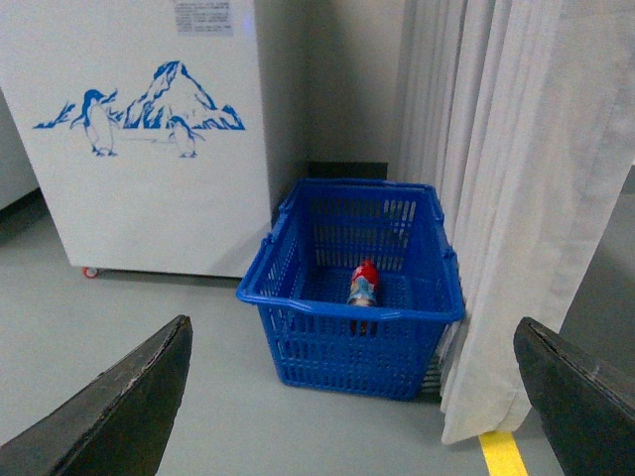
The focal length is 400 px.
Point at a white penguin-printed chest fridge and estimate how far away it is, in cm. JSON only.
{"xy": [155, 108], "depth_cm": 70.4}
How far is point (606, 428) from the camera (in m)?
0.072
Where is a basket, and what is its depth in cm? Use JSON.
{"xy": [329, 344], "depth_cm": 65.1}
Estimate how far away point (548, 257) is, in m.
0.421
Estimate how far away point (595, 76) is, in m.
0.330
